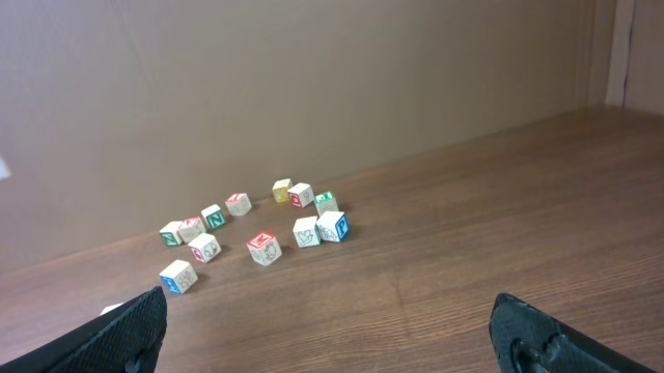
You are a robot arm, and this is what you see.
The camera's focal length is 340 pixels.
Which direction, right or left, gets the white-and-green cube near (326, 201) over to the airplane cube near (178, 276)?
left

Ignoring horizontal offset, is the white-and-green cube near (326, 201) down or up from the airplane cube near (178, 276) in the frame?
up

